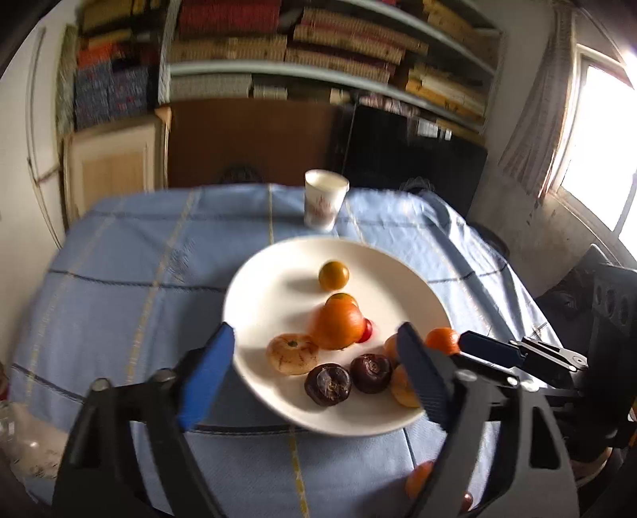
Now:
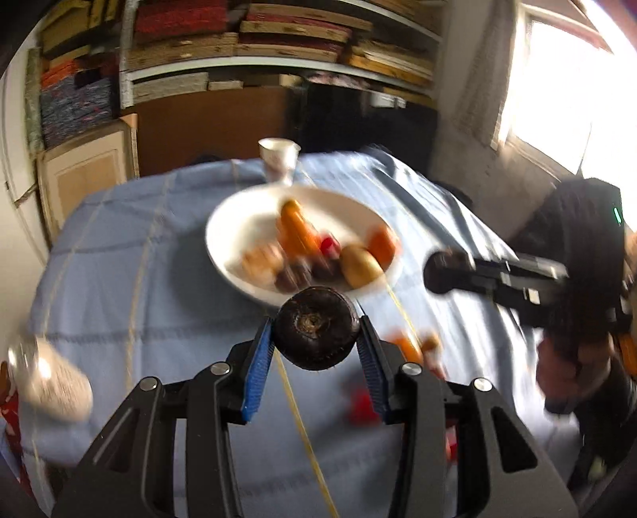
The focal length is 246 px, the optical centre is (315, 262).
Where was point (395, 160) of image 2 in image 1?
[449, 210]
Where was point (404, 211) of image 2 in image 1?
[455, 278]
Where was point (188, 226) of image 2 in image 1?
[205, 270]
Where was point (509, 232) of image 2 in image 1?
[541, 288]
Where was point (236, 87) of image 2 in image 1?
[281, 98]
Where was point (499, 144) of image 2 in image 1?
[543, 192]
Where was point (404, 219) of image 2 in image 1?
[456, 291]
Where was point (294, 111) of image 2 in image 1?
[339, 132]
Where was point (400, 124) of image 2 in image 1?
[444, 157]
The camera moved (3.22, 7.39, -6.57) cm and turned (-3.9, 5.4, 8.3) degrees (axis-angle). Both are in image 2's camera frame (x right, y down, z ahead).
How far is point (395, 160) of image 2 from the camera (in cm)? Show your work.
In image 1: (449, 210)
Lens distortion: too large to triangulate
Estimated depth ~ 64.2 cm
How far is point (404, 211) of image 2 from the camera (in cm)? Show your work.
In image 1: (455, 278)
Lens distortion: too large to triangulate
Estimated depth ~ 47.2 cm
